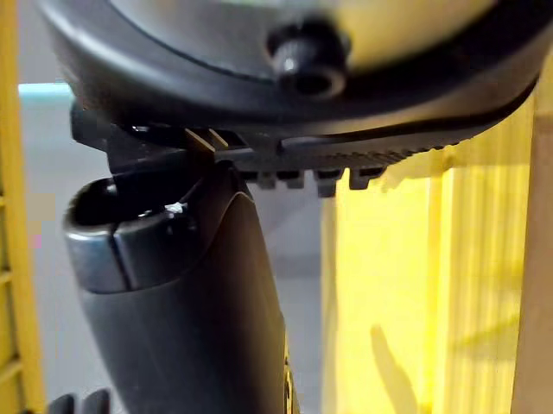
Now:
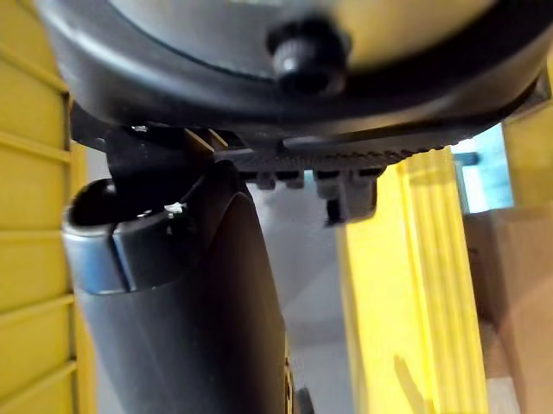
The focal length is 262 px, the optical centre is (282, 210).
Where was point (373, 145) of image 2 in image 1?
on the gripper
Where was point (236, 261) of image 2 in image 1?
on the gripper
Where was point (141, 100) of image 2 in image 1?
on the gripper
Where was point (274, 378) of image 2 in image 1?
on the gripper
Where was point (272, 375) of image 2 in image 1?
on the gripper
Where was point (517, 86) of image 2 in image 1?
on the gripper
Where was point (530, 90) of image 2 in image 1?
on the gripper
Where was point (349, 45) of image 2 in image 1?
on the gripper
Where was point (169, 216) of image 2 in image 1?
on the gripper
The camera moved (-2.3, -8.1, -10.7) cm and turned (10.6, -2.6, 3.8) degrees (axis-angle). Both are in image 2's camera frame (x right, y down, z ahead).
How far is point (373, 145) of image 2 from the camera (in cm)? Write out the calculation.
Match in image 1: it moves with the camera, so can't triangulate
Depth by eye ≈ 7.0 cm
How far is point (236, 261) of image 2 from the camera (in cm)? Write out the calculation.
Match in image 1: it moves with the camera, so can't triangulate
Depth by eye ≈ 6.6 cm
